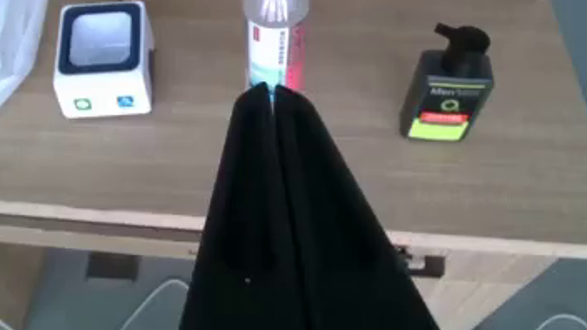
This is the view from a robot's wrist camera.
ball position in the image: No ball in view
the black pump bottle camera distance: 525 millimetres
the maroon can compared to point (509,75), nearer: Can't see any maroon can
